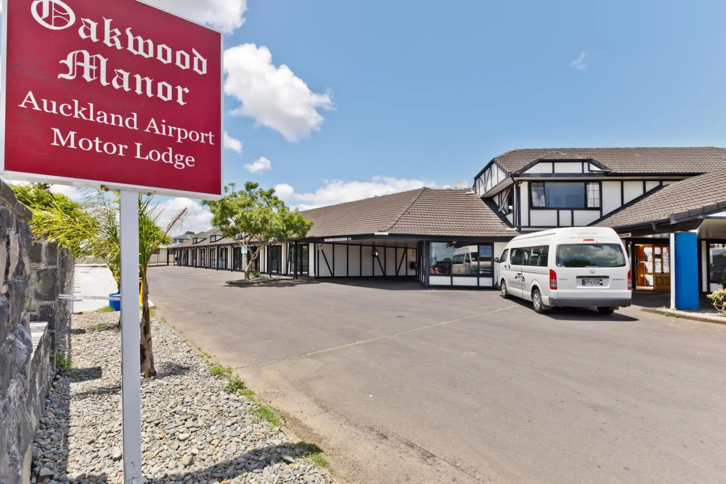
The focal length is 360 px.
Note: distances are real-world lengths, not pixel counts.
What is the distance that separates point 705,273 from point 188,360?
20.3 meters

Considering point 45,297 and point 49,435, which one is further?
point 45,297

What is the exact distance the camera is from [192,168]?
10.0ft

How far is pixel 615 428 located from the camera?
368 centimetres

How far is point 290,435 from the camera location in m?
3.44

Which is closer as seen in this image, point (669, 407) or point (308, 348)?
point (669, 407)

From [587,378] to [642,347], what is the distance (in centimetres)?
266

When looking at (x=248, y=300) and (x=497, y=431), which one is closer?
(x=497, y=431)

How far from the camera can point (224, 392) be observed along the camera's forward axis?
14.5ft

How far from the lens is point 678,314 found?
9.87m

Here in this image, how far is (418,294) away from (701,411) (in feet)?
38.9

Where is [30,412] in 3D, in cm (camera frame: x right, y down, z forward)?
(-266, 136, 286)

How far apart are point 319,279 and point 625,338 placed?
1883 cm

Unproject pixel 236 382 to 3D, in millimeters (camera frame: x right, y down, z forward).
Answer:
(-1656, 1846, 4691)

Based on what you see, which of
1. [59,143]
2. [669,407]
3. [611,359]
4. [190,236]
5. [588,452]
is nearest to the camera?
[59,143]

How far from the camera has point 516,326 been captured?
8641 mm

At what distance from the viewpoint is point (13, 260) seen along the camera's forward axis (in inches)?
97.9

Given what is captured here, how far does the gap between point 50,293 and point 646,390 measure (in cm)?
826

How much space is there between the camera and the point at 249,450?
315 centimetres

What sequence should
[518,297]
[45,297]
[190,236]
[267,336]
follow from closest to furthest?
[45,297]
[267,336]
[518,297]
[190,236]

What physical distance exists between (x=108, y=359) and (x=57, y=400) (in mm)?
1815

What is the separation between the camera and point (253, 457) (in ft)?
9.98

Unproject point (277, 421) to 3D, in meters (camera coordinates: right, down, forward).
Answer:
(-0.88, 1.85, 3.68)
